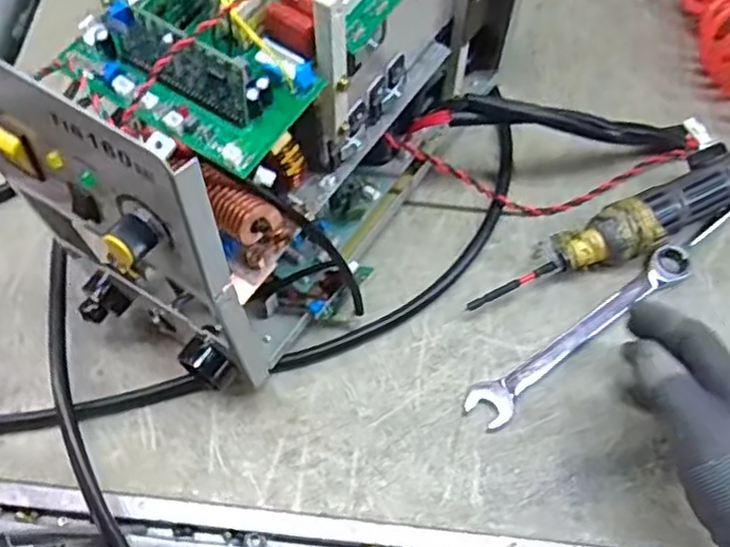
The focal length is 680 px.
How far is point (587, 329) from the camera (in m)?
0.495
